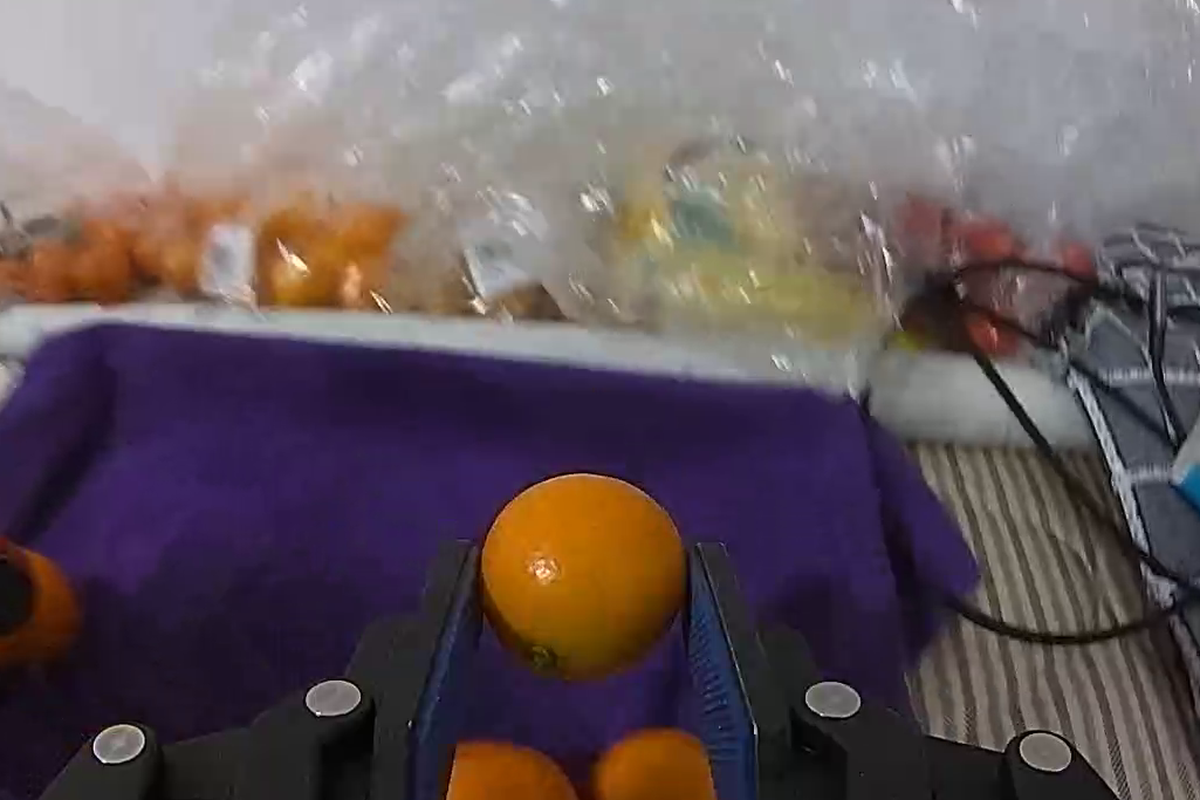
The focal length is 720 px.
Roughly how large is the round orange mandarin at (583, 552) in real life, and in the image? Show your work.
Real size ≈ 3.3 cm
Opposite edges: (583, 473), (583, 681)
Size in the image = 681 − 473 = 208 px
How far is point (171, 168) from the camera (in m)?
0.375
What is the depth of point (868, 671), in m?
0.146
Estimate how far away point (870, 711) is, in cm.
7.5
